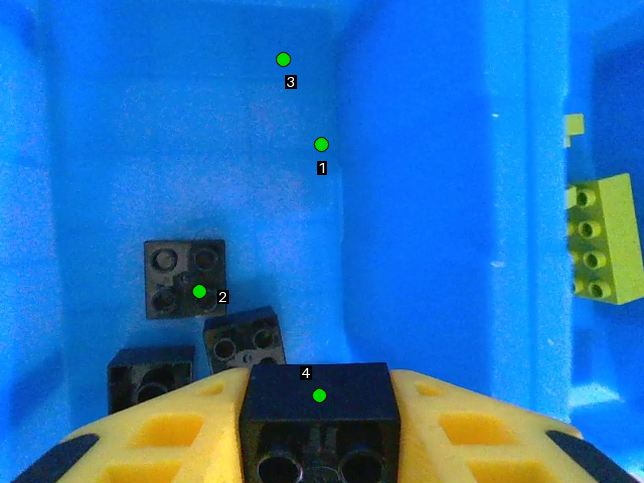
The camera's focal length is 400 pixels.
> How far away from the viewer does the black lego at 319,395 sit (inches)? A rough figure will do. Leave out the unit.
3
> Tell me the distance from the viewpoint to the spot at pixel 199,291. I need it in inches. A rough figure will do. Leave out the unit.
6
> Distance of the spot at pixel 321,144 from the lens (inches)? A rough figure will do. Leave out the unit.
7
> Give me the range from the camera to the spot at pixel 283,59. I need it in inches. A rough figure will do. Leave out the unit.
7
